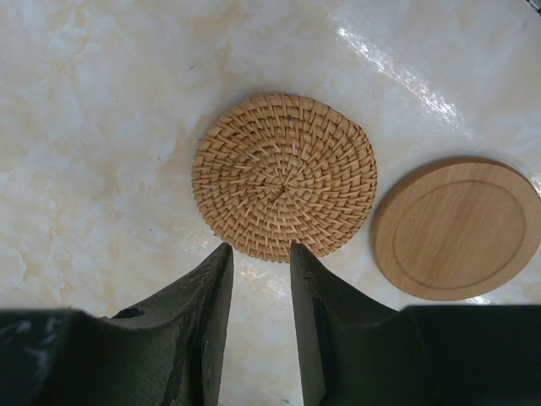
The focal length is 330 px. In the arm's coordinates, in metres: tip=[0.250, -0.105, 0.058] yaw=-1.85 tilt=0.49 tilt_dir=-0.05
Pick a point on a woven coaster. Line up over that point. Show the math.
Woven coaster: at (284, 175)
Spot straight below the gripper: (271, 213)
Offset right in the picture ≈ 0.006 m
Offset up in the picture ≈ 0.023 m
Picture right, in the arm's axes = (cos(yaw), sin(yaw)) = (cos(-1.85), sin(-1.85)) = (-0.276, -0.961)
Picture up, in the arm's axes = (-sin(yaw), cos(yaw)) = (0.961, -0.276)
Move = offset right · picture right + offset up · picture up = 0.006 · (-0.276, -0.961) + 0.023 · (0.961, -0.276) = (0.020, -0.012) m
Target = tip + move = (0.250, -0.105) + (0.020, -0.012) = (0.270, -0.117) m
Length of the move = √(0.020² + (-0.012)²) = 0.023 m
Lined up before moving (within 0.02 m)? 0.023 ≥ 0.02, so no
